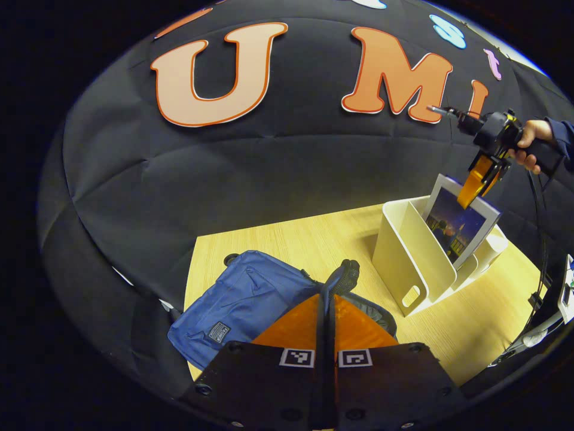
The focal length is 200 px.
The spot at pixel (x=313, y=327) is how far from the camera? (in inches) 3.5
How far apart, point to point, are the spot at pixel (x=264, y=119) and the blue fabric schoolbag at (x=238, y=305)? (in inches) 17.9
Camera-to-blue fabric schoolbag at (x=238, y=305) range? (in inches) 12.8
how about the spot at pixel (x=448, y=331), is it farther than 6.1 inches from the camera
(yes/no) Yes.
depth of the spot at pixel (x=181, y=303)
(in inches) 28.8
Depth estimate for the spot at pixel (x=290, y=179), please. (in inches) 21.5
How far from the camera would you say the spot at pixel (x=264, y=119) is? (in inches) 15.7
